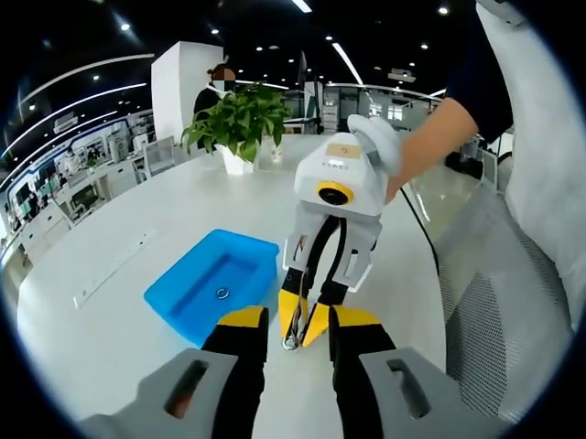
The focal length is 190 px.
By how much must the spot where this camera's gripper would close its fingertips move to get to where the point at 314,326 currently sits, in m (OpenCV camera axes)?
(0.012, 0.032, 0.032)

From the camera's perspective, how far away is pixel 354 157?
121 millimetres

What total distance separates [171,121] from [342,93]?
15.847 ft

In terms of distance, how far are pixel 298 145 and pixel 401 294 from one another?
3.723ft

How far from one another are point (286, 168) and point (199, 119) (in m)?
0.402

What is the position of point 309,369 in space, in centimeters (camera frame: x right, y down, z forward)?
(1.3, 15.7, 15.9)

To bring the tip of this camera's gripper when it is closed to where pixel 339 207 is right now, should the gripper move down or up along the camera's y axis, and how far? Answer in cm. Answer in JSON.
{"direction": "up", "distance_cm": 6.9}

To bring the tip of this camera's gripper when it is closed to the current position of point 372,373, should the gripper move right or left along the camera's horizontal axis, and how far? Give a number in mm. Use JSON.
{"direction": "right", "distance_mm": 22}

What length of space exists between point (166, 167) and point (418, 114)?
6.405 metres

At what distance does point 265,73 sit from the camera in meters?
4.226

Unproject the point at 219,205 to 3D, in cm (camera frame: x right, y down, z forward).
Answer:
(-20.7, -4.0, 48.6)

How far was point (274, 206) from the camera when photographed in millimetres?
472

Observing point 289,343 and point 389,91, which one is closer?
point 289,343

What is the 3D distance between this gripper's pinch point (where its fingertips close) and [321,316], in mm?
45

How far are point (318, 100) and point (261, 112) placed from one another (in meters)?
1.450

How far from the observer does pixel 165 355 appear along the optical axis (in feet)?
0.495

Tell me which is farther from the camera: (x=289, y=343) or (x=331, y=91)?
(x=331, y=91)

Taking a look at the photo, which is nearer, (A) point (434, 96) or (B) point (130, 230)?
(B) point (130, 230)

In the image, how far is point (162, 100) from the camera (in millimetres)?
2241

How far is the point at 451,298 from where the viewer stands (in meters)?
0.211

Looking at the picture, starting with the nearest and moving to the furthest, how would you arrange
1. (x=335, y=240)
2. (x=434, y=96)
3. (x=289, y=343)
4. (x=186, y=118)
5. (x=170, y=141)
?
(x=289, y=343) → (x=335, y=240) → (x=170, y=141) → (x=186, y=118) → (x=434, y=96)

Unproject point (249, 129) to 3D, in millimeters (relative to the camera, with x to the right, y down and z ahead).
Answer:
(-150, -288, 554)

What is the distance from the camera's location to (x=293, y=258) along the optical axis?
0.580 ft

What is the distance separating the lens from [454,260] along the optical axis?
9.87 inches

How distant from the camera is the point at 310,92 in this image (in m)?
1.659

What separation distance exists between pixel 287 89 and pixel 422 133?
586.2cm

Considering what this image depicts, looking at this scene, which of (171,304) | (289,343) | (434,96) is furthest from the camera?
(434,96)
